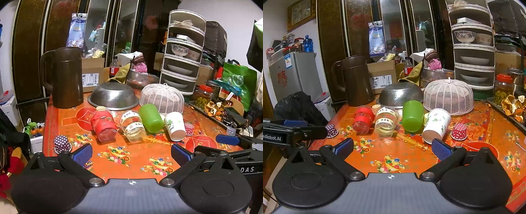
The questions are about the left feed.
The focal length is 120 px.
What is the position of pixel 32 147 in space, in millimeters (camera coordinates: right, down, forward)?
(-882, 279, 791)

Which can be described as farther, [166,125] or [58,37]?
[58,37]

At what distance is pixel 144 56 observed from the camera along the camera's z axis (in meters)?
1.325

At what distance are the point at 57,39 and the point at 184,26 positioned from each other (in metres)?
0.945

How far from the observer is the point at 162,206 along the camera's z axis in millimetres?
41

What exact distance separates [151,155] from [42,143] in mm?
1011

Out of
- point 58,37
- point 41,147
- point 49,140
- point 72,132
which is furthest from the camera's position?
point 41,147

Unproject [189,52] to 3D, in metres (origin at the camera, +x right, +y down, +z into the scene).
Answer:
(0.327, -0.361, 0.572)

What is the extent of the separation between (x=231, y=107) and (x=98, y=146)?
724 millimetres

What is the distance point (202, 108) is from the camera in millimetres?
598

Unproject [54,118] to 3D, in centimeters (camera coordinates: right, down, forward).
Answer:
(-29.2, 0.8, 39.8)

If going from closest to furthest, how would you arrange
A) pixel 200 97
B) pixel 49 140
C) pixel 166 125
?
pixel 49 140 < pixel 166 125 < pixel 200 97

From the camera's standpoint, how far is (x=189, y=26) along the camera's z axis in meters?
0.457

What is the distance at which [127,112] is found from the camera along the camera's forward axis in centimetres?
35.3

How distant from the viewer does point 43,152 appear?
0.834 ft

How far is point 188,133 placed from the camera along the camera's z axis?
1.314ft

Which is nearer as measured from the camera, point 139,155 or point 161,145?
point 139,155

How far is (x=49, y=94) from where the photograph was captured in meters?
0.945

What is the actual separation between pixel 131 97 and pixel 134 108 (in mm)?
63

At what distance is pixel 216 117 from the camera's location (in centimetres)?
52.3

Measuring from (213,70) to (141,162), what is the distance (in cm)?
108.4

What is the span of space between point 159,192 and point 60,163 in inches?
2.89

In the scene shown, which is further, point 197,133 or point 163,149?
point 197,133
